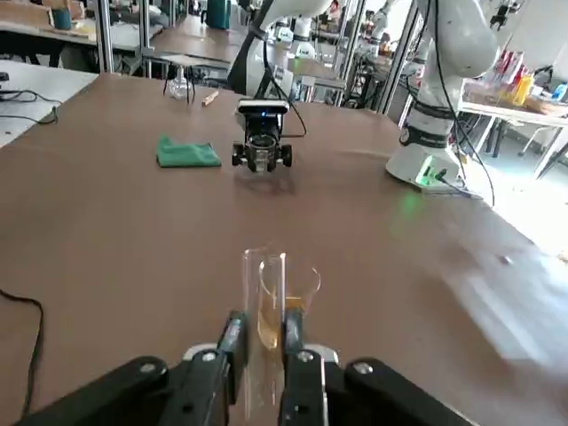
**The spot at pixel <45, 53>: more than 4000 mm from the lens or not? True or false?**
false

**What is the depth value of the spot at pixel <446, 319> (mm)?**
535 mm

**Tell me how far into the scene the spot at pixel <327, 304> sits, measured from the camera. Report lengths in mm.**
516 mm

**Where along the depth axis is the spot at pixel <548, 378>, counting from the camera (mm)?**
474 mm

